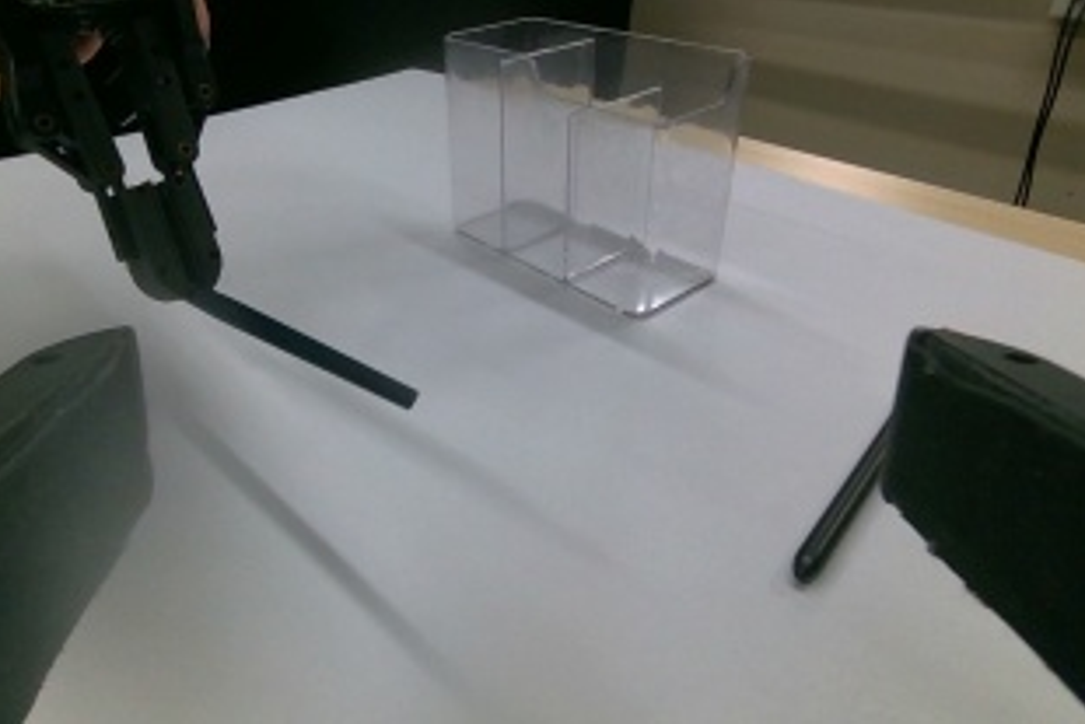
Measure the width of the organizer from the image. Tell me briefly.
Around 12.9 cm across.
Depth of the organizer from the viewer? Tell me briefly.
Approximately 29.5 cm.
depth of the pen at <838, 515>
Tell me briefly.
About 21.4 cm.
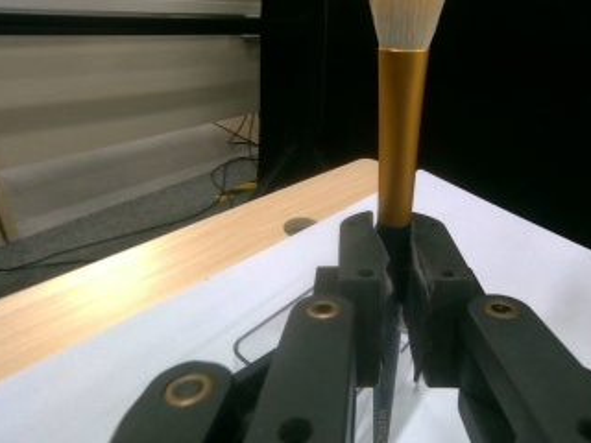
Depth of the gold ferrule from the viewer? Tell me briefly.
Approximately 7.7 cm.
